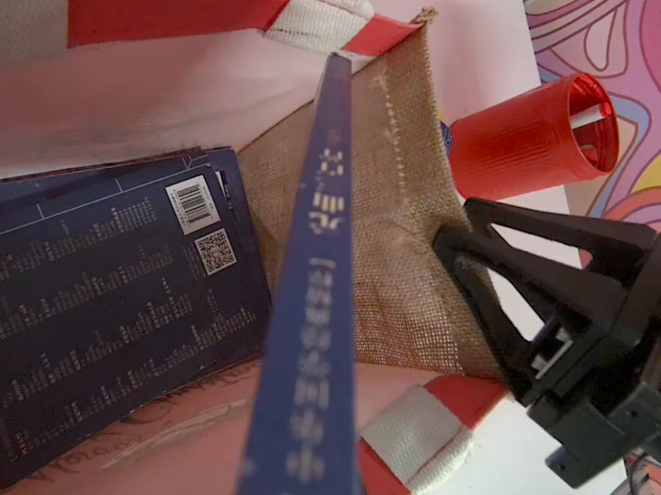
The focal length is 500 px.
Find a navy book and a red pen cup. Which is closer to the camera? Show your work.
Navy book: at (93, 276), depth ≈ 31.4 cm
Red pen cup: at (542, 139), depth ≈ 51.7 cm
Compare the depths: 31.4 < 51.7
Closer to the camera: navy book
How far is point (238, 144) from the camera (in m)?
0.375
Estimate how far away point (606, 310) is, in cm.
19.7
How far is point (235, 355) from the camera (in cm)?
36.0
